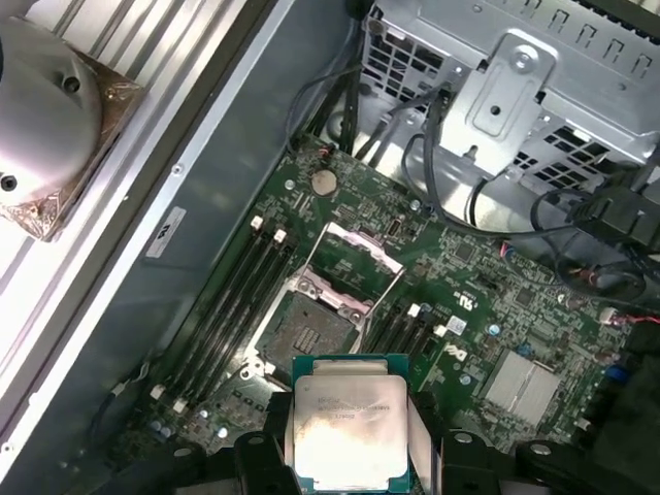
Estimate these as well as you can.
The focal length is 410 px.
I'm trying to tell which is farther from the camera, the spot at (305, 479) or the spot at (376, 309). spot at (376, 309)
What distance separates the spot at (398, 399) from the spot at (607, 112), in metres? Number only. 0.219
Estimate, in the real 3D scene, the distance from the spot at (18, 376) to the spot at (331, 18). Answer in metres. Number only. 0.267
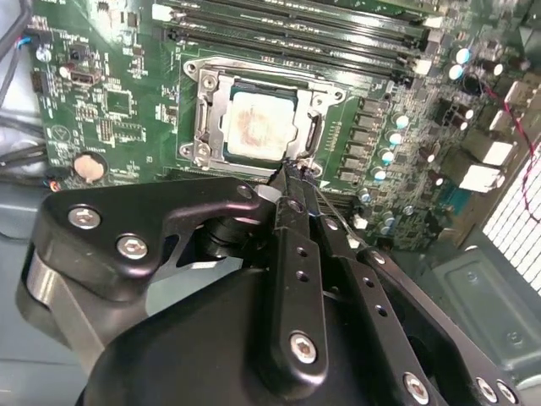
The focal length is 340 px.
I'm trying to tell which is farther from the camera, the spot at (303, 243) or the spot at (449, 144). spot at (449, 144)
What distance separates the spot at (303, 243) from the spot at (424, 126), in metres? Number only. 0.176
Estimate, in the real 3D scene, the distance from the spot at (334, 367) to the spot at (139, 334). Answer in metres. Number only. 0.039
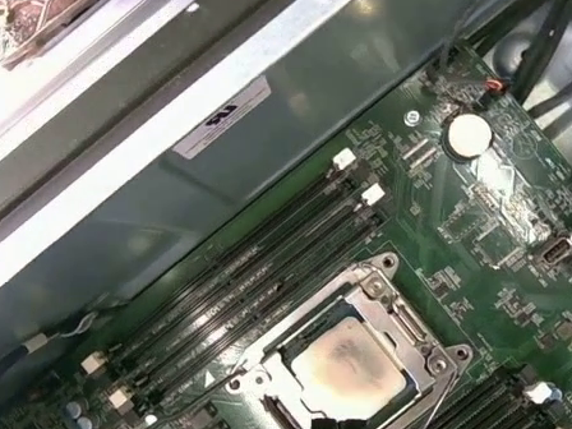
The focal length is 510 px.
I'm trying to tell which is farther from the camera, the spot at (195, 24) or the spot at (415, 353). spot at (415, 353)
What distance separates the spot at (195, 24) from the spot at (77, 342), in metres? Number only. 0.196
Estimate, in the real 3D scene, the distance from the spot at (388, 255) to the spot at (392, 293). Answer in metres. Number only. 0.018
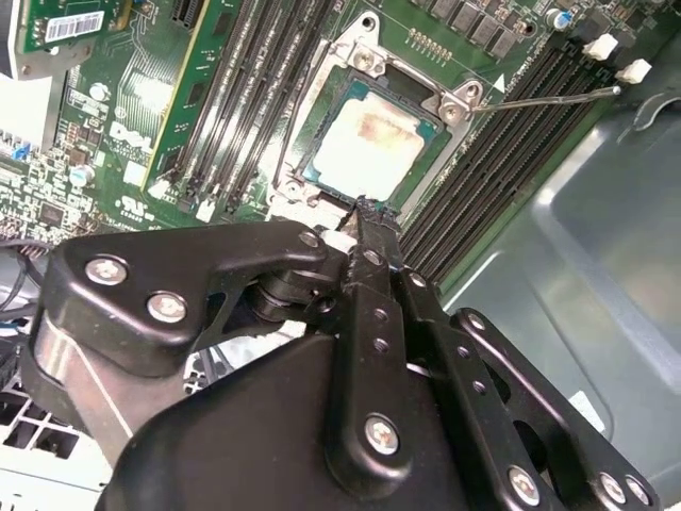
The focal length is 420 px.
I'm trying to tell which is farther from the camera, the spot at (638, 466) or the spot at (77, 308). spot at (638, 466)
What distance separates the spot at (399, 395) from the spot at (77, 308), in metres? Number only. 0.053
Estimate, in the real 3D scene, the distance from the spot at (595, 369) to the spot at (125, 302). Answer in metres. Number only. 0.161
